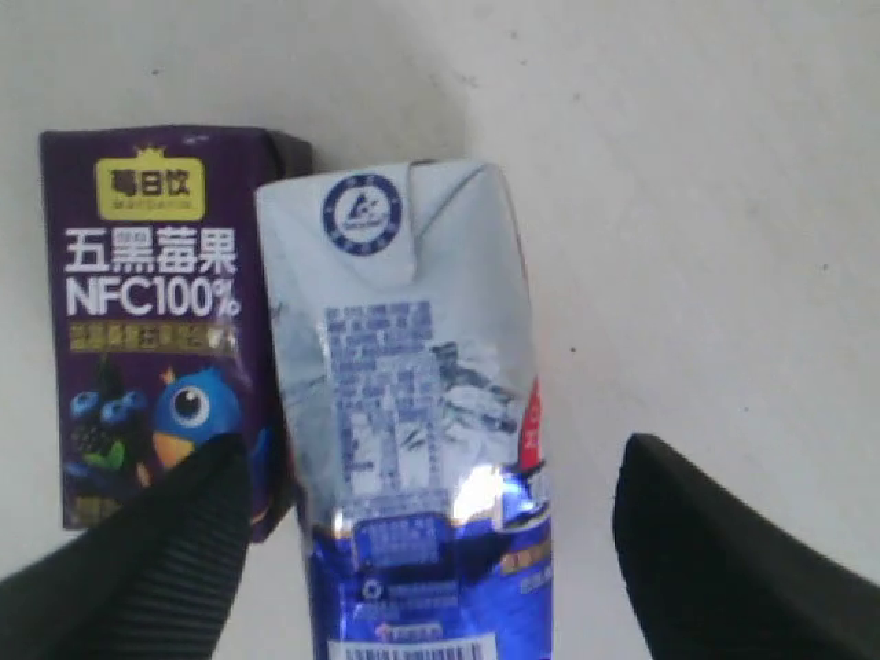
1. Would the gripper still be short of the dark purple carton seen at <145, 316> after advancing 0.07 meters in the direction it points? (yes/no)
No
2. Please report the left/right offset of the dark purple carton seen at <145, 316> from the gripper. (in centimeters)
6.0 centimeters left
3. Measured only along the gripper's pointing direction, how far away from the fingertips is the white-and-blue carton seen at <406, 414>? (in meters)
0.006 meters
